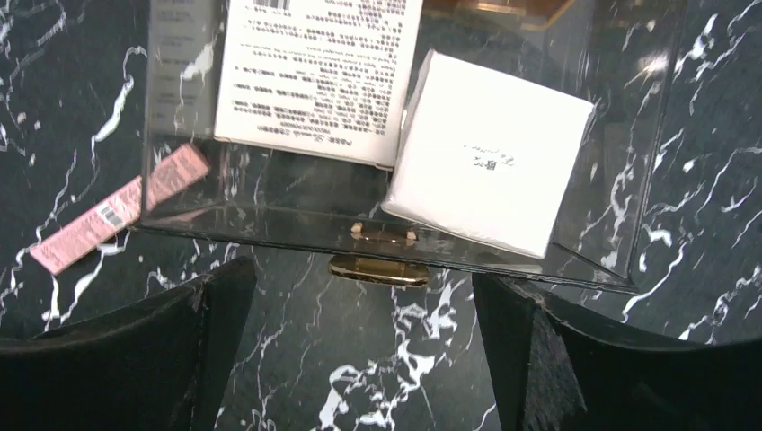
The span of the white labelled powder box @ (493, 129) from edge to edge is 0.05 metres.
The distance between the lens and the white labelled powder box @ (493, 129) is 0.12 metres.
